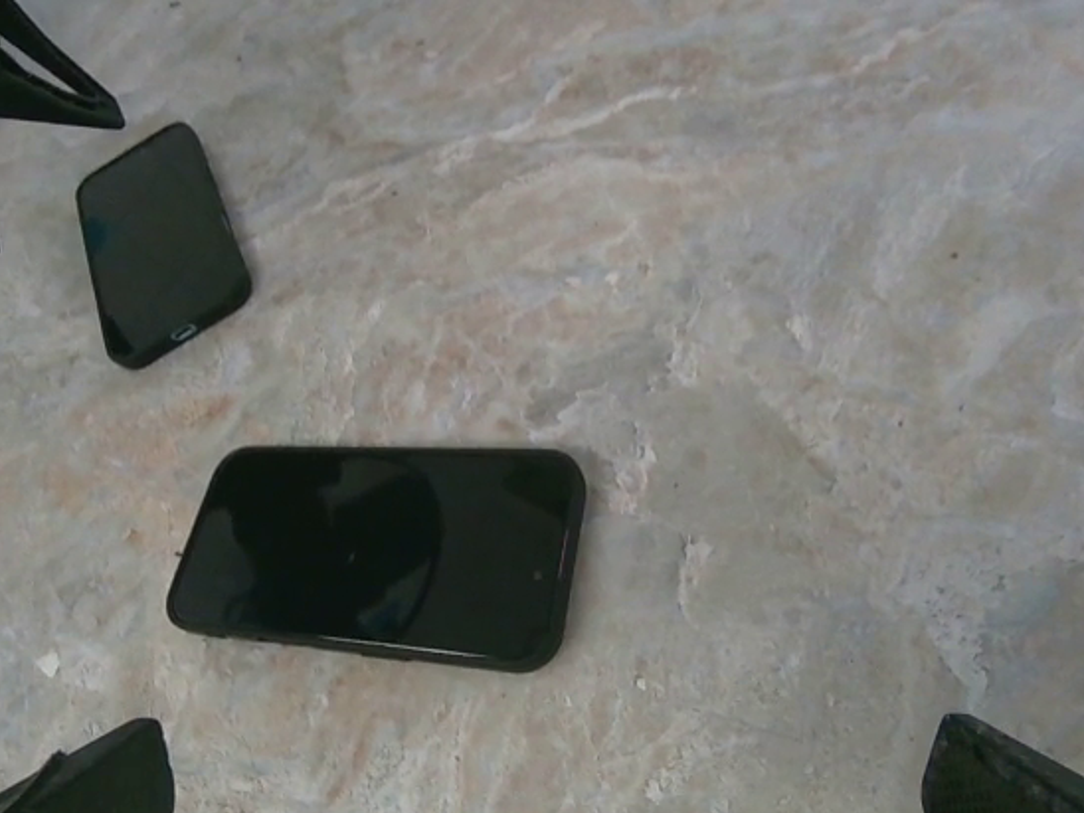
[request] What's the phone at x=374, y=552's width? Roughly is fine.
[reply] about 7 centimetres
